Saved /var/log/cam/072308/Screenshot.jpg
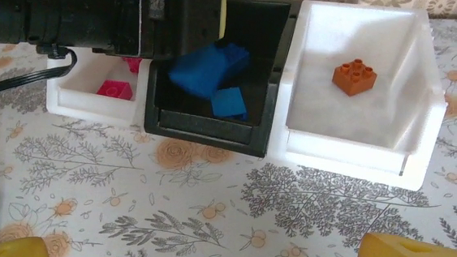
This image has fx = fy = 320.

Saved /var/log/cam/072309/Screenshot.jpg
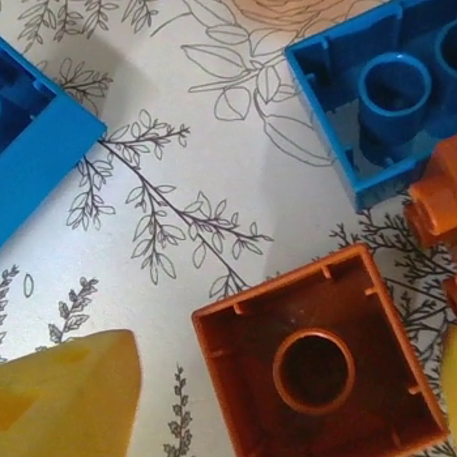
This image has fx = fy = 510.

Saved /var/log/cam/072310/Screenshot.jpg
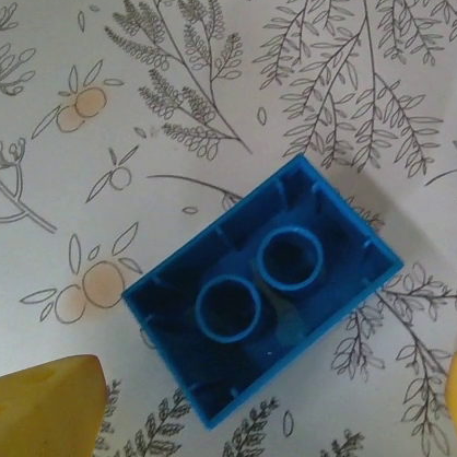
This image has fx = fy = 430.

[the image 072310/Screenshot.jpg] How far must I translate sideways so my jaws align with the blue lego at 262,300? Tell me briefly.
Probably 0.3 centimetres to the left.

